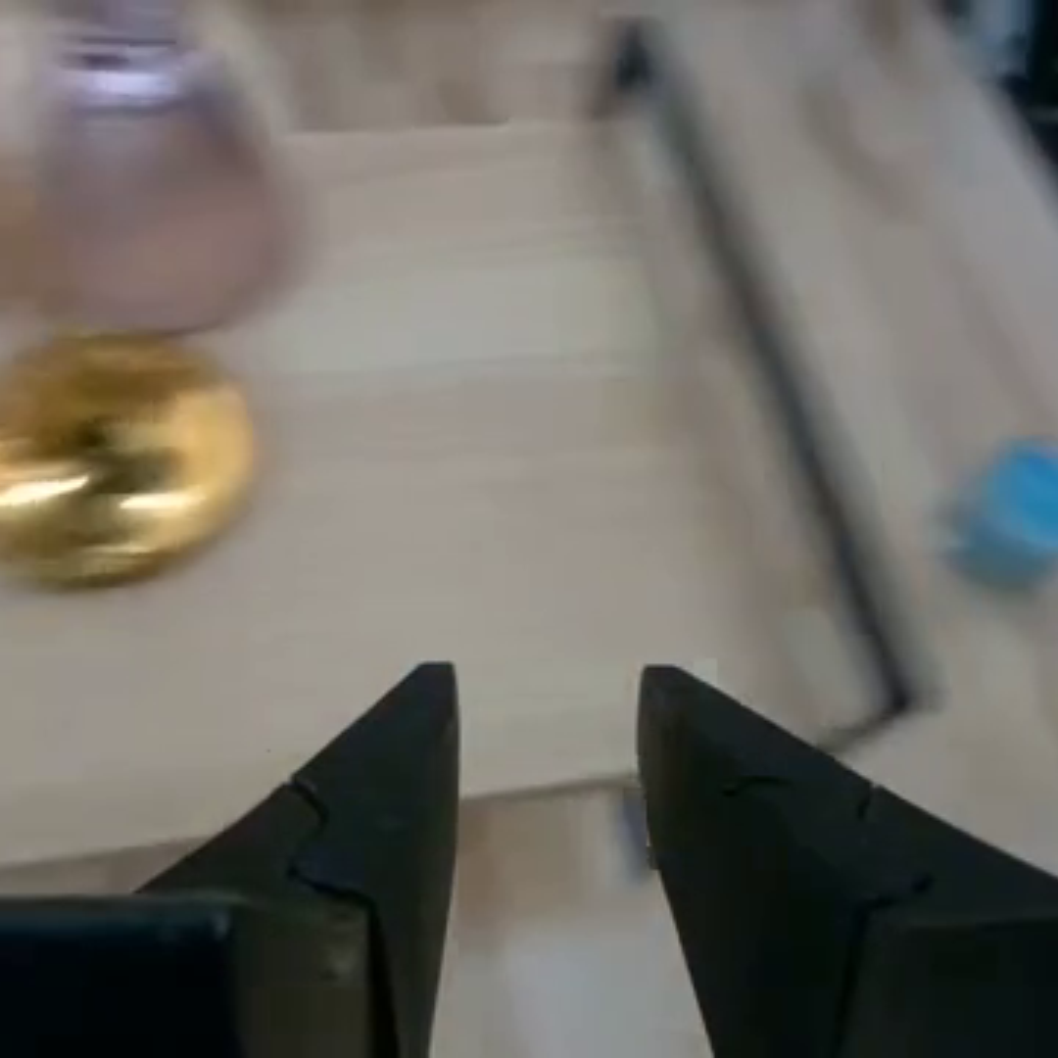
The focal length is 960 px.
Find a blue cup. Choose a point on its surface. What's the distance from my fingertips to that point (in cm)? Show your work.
Where the fingertips would meet: pixel (555, 705), depth ≈ 11.0 cm
Blue cup: pixel (1035, 515), depth ≈ 36.8 cm
Ahead = object depth - fingertip depth = 36.8 - 11.0 = 25.8 cm
Right of the fingertips ≈ 21.1 cm
Down from the fingertips ≈ -2.8 cm
Distance = √(ahead² + right² + down²) = √(25.8² + 21.1² + (-2.8)²) = 33.4 cm
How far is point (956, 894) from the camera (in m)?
0.058
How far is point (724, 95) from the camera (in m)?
0.534
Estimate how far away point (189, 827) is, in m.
0.181
